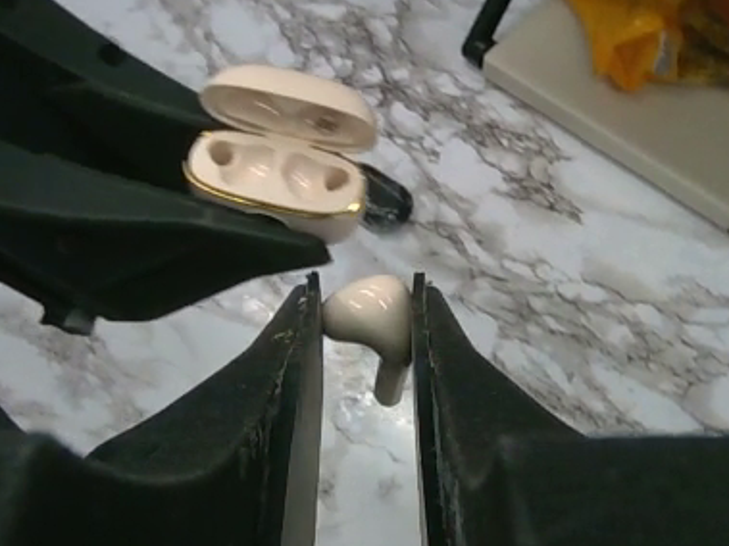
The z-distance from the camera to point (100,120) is 24 centimeters.
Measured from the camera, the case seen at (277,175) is 22 centimeters away.
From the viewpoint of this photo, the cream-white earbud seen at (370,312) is 13 centimeters away.
